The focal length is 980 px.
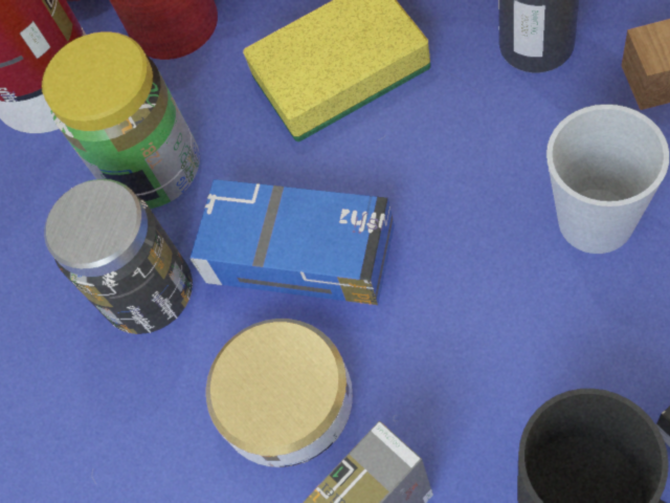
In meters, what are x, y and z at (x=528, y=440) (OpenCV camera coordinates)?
(0.100, 0.098, 0.504)

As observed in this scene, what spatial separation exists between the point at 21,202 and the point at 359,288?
0.267 metres

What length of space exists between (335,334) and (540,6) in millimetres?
246

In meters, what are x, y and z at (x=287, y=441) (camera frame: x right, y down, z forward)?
(-0.027, 0.109, 0.559)

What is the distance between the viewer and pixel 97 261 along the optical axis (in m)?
0.554

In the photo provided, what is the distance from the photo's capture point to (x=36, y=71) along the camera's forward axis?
26.63 inches

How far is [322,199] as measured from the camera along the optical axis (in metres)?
0.622

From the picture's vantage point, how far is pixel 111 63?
0.603 metres

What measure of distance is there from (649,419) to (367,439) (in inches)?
5.58

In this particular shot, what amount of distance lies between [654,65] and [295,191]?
0.246m

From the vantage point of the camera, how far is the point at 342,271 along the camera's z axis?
59.7cm

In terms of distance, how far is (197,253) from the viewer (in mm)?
619

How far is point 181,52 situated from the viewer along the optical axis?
0.739 meters

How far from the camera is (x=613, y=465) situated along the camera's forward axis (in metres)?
0.555

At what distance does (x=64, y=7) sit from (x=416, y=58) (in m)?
0.247

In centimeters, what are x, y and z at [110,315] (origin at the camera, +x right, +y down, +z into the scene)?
(-14.1, 4.0, 61.6)

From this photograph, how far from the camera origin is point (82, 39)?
615 millimetres

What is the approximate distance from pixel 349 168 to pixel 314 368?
0.532ft
